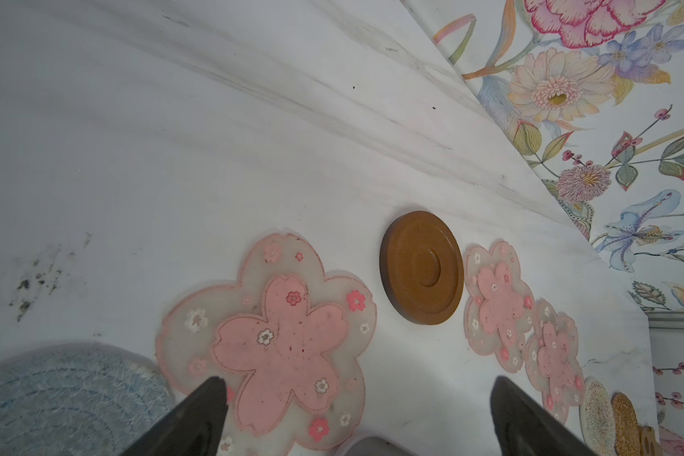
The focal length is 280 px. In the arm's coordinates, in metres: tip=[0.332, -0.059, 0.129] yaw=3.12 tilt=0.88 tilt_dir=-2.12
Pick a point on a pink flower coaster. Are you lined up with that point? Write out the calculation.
Pink flower coaster: pixel (277, 332)
Where the gripper would land if lowered straight down: (265, 357)
Gap right in the picture ~ 0.007 m
Gap up in the picture ~ 0.015 m
Picture right, in the arm's axes = (cos(yaw), sin(yaw)) = (cos(3.12), sin(3.12)) = (-1.000, 0.022)
Picture up, in the arm's axes = (-sin(yaw), cos(yaw)) = (-0.022, -1.000)
Move = gap right * picture right + gap up * picture up = 0.007 * (-1.000, 0.022) + 0.015 * (-0.022, -1.000) = (-0.007, -0.015) m
New position = tip + move = (0.332, -0.059) + (-0.007, -0.015) = (0.325, -0.074) m
Length of the move = sqrt((-0.007)**2 + (-0.015)**2) = 0.017 m
Lined up (within 0.02 m)? 0.017 < 0.02, so yes
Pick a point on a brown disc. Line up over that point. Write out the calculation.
Brown disc: pixel (421, 262)
Where the gripper would land if lowered straight down: (265, 357)
Gap right in the picture ~ 0.146 m
Gap up in the picture ~ 0.076 m
Picture right, in the arm's axes = (cos(yaw), sin(yaw)) = (cos(3.12), sin(3.12)) = (-1.000, 0.022)
Picture up, in the arm's axes = (-sin(yaw), cos(yaw)) = (-0.022, -1.000)
Move = gap right * picture right + gap up * picture up = 0.146 * (-1.000, 0.022) + 0.076 * (-0.022, -1.000) = (-0.148, -0.073) m
New position = tip + move = (0.332, -0.059) + (-0.148, -0.073) = (0.184, -0.132) m
Length of the move = sqrt((-0.148)**2 + (-0.073)**2) = 0.165 m
Lined up before the move (within 0.02 m)? 0.165 >= 0.02, so no
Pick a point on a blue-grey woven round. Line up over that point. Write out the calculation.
Blue-grey woven round: pixel (62, 406)
Where the gripper would land if lowered straight down: (265, 357)
Gap right in the picture ~ -0.099 m
Gap up in the picture ~ -0.015 m
Picture right, in the arm's axes = (cos(yaw), sin(yaw)) = (cos(3.12), sin(3.12)) = (-1.000, 0.022)
Picture up, in the arm's axes = (-sin(yaw), cos(yaw)) = (-0.022, -1.000)
Move = gap right * picture right + gap up * picture up = -0.099 * (-1.000, 0.022) + (-0.015) * (-0.022, -1.000) = (0.099, 0.013) m
New position = tip + move = (0.332, -0.059) + (0.099, 0.013) = (0.431, -0.046) m
Length of the move = sqrt(0.099**2 + 0.013**2) = 0.100 m
Lined up before the move (within 0.02 m)? 0.100 >= 0.02, so no
